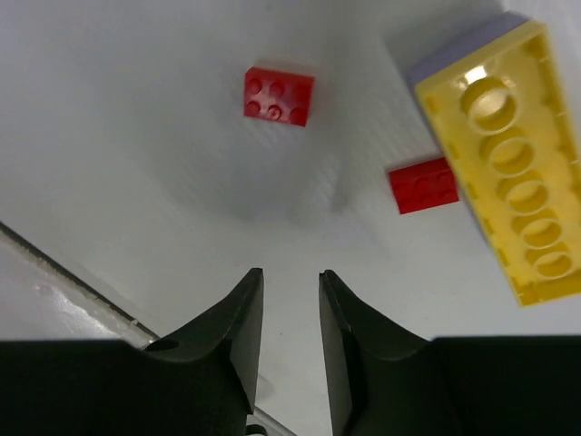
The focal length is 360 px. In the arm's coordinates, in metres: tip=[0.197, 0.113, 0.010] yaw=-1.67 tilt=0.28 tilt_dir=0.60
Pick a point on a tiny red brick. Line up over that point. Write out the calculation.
Tiny red brick: at (424, 185)
Where the gripper would land: (301, 232)
Error right in the picture ≈ 0.049 m
Error up in the picture ≈ 0.035 m
Picture right, in the arm's axes = (cos(yaw), sin(yaw)) = (cos(-1.67), sin(-1.67)) = (-0.099, -0.995)
Picture up, in the arm's axes = (-sin(yaw), cos(yaw)) = (0.995, -0.099)
Move = error right × picture right + error up × picture up = 0.049 × (-0.099, -0.995) + 0.035 × (0.995, -0.099) = (0.030, -0.052) m
Target = tip + move = (0.197, 0.113) + (0.030, -0.052) = (0.227, 0.061) m
Length of the move = √(0.030² + (-0.052)²) = 0.060 m
Lined up to begin with (within 0.02 m)? 0.060 ≥ 0.02, so no
